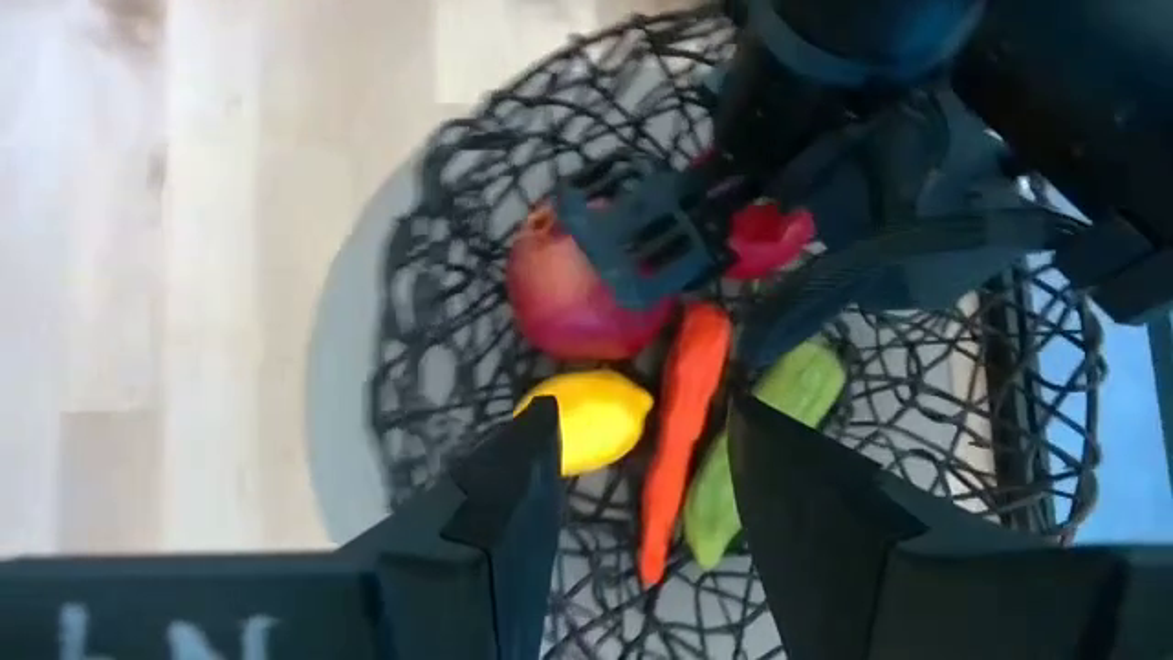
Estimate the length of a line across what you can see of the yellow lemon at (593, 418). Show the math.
Physical span ≈ 4.7 cm
Opposite edges: (559, 375), (623, 456)
Apparent span = √((623 - 559)² + (456 - 375)²) = 103 px
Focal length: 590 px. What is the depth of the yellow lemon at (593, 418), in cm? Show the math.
Depth = focal length × physical span / apparent span = 590 × 4.7 / 103 = 26.9 cm
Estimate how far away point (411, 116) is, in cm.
33.5
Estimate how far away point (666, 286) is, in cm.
21.4
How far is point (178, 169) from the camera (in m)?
0.313
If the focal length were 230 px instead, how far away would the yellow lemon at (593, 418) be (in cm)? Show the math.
Depth = focal length × physical span / apparent span = 230 × 4.7 / 103 = 10.5 cm
